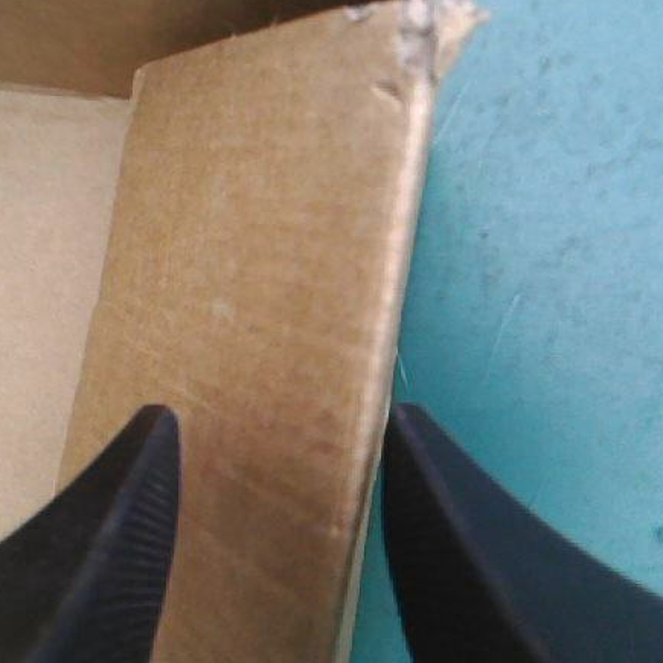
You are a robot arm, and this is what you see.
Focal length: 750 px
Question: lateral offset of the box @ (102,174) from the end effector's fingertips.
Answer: Left: 2.1 inches

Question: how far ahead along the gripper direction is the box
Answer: 4.9 inches

